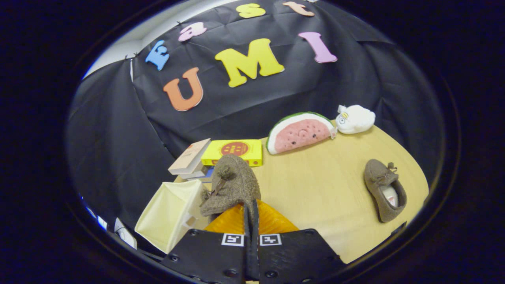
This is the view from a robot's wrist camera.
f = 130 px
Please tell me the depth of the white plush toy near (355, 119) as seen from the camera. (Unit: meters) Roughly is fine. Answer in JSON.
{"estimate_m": 0.41}
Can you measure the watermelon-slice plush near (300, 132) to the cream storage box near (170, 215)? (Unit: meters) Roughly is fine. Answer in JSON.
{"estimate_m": 0.62}
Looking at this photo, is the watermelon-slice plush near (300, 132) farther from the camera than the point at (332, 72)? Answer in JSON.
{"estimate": false}
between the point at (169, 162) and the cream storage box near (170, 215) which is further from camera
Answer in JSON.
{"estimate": "point at (169, 162)"}
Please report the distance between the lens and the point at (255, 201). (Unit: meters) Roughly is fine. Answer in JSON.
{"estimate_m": 0.13}
